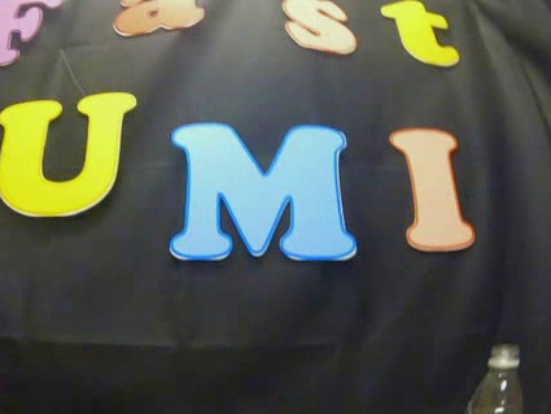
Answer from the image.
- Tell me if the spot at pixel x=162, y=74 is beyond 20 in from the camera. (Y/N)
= Y
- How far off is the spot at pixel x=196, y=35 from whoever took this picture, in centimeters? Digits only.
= 93.8
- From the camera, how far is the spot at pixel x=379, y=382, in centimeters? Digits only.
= 71.3
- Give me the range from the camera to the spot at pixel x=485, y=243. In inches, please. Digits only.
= 32.0
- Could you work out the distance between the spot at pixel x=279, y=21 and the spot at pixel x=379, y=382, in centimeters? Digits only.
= 93.0
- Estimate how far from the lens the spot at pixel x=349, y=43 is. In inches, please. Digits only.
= 37.6
